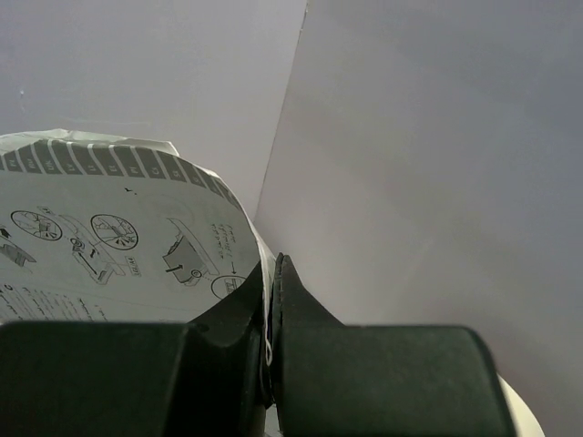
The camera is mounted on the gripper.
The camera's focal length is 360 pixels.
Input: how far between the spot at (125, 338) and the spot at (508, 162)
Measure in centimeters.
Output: 48.6 centimeters.
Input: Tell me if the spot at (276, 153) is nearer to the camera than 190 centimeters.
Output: Yes.
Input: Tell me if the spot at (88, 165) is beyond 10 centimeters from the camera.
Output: Yes.
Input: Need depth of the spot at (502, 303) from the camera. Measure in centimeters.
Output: 46.2 centimeters.
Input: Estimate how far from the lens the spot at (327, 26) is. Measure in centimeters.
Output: 58.7 centimeters.
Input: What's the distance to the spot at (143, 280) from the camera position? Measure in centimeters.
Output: 17.6 centimeters.
